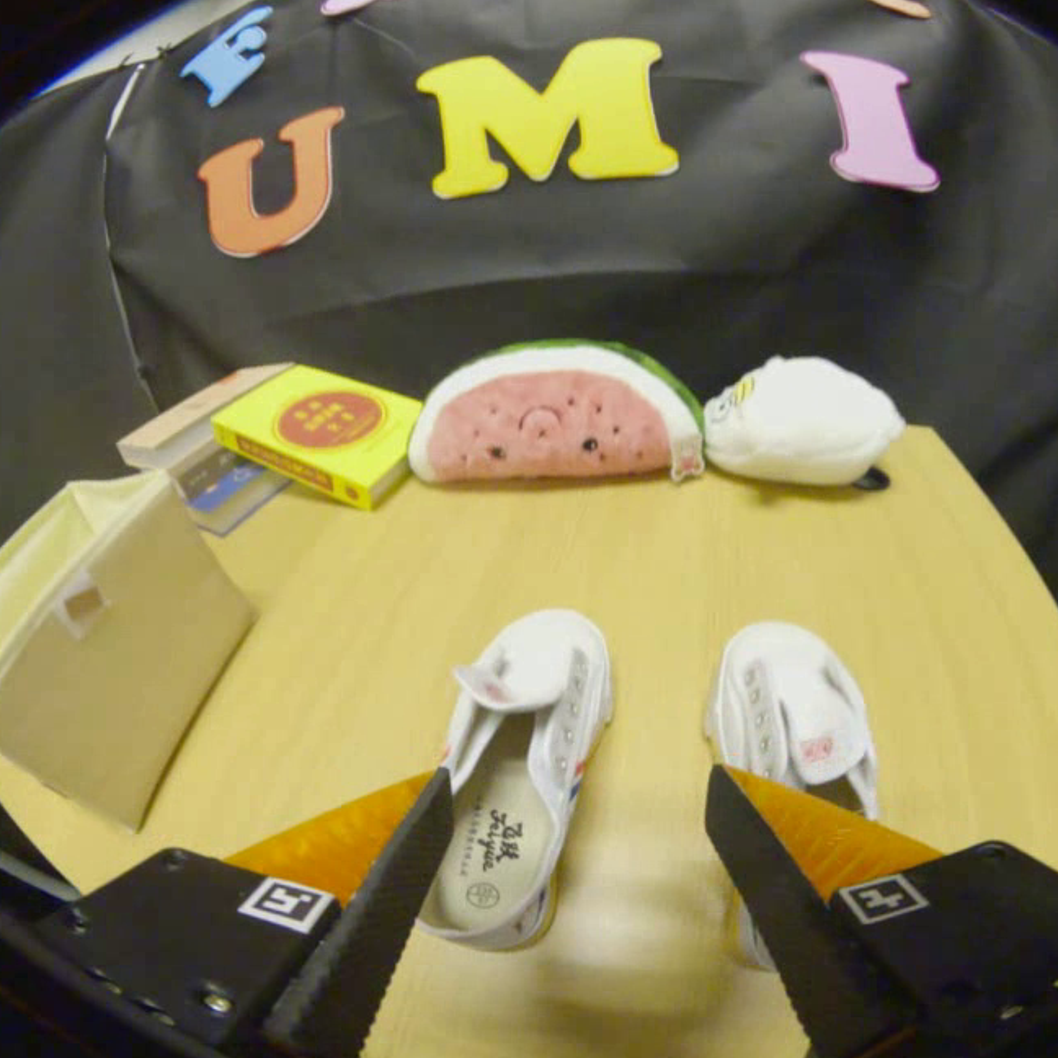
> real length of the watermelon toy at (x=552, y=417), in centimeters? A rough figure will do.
28 centimeters.
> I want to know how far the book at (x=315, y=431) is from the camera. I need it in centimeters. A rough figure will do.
54 centimeters.
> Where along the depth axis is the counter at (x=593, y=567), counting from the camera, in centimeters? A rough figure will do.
43 centimeters.
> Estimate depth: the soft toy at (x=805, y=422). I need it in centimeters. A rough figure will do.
44 centimeters.
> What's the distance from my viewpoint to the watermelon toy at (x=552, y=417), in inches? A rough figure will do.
19 inches.
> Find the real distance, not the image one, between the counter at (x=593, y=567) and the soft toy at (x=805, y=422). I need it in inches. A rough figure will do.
10 inches.
